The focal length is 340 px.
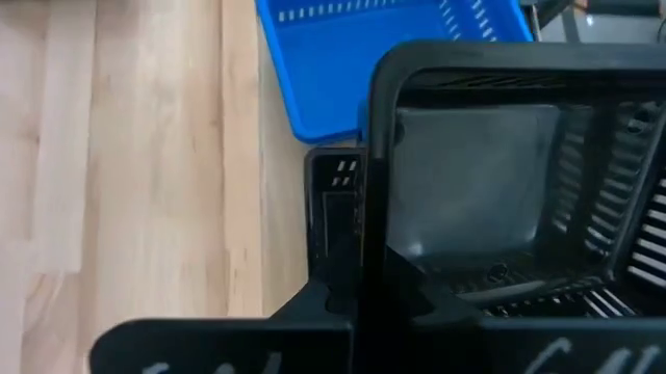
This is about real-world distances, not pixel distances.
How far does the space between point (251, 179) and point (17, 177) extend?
0.234 meters

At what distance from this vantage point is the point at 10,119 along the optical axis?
1.147 feet

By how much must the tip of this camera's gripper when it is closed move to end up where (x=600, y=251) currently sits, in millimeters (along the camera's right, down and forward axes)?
(122, 12, 55)

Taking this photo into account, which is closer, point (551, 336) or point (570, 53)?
point (551, 336)

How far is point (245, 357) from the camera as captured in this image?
35 mm

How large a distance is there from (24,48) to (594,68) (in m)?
0.508

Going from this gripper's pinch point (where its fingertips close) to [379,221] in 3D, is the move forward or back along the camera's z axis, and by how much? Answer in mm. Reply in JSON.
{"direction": "back", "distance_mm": 30}

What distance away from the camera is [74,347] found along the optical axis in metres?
0.321

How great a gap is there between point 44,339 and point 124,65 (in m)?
0.293

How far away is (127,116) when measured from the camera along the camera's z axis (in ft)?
1.209

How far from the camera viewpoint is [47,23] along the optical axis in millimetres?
375

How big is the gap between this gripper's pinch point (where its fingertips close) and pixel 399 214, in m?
0.033

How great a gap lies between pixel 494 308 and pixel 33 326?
40.4 centimetres

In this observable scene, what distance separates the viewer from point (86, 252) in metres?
0.337

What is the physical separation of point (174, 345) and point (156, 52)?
0.438m

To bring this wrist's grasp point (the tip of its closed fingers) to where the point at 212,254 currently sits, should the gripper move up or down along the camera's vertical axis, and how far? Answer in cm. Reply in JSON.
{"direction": "down", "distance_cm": 5.0}

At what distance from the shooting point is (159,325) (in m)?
0.034

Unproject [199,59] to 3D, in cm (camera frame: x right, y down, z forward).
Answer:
(-15.7, -15.4, 39.4)

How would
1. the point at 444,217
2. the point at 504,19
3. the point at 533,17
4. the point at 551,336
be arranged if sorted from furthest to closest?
the point at 533,17, the point at 504,19, the point at 444,217, the point at 551,336

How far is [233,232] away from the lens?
363mm

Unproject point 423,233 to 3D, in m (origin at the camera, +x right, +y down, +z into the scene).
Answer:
(0.038, 0.018, 0.142)

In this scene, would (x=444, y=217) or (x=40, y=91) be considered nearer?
(x=444, y=217)

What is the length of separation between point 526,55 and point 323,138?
12.0cm

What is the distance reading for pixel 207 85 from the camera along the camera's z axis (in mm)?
390

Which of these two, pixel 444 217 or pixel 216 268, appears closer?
pixel 444 217

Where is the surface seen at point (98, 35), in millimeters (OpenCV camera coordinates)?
(-268, -177, 381)

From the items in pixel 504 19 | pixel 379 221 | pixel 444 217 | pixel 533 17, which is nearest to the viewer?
pixel 379 221
